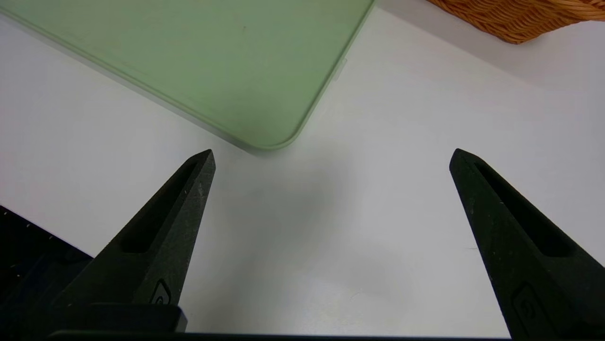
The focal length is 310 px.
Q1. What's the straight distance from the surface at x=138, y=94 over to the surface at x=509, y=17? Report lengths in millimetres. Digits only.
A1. 391

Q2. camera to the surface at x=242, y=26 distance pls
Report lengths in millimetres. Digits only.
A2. 322

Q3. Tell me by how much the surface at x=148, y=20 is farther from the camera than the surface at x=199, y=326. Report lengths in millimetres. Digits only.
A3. 70

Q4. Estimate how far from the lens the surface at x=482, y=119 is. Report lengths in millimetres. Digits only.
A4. 325

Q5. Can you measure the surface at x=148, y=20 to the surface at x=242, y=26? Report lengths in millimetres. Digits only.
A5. 95

